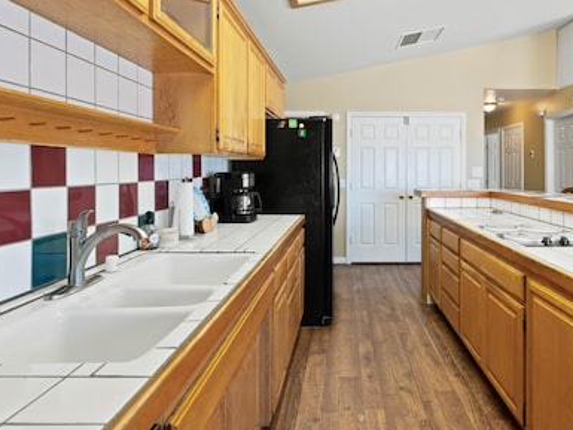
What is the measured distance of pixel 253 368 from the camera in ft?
5.42

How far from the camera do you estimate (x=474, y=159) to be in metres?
5.37

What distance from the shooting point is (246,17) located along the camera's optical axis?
3.13 m

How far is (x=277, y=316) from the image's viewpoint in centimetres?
213

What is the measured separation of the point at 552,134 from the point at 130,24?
19.7 ft

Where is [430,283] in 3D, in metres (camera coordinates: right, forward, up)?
(1.28, 3.70, -0.60)

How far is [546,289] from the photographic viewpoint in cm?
150

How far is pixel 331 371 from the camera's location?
8.73ft

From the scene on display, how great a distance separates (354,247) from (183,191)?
12.3ft

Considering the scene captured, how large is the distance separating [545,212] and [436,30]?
8.56 ft

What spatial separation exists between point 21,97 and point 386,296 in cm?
360

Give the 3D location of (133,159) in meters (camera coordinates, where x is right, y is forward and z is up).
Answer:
(-0.65, 1.97, 0.25)

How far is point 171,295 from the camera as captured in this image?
1.51 metres

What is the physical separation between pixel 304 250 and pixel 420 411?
4.75ft

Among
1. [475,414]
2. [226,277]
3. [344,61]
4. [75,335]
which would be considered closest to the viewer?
[75,335]

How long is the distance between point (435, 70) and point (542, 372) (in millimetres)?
4657

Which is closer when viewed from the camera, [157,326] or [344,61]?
[157,326]

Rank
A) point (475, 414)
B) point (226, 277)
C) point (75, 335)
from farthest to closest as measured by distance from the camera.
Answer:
1. point (475, 414)
2. point (226, 277)
3. point (75, 335)

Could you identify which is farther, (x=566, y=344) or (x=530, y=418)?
(x=530, y=418)

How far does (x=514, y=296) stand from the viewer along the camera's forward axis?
181cm

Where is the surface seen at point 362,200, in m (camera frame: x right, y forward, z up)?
(1.03, 5.61, 0.21)

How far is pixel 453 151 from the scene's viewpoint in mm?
5383

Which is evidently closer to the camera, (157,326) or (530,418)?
(157,326)
